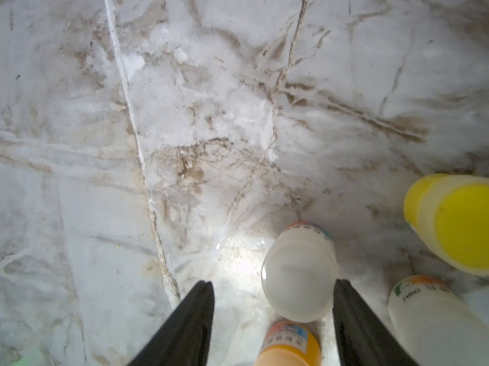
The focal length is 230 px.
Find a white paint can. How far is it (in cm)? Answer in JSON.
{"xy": [300, 276], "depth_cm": 10.3}
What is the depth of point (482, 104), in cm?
11.2
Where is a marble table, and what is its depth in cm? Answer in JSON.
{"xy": [198, 98], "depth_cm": 15.0}
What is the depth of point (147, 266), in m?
0.16
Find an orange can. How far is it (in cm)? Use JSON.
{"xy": [290, 344], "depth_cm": 11.6}
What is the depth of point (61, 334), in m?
0.18
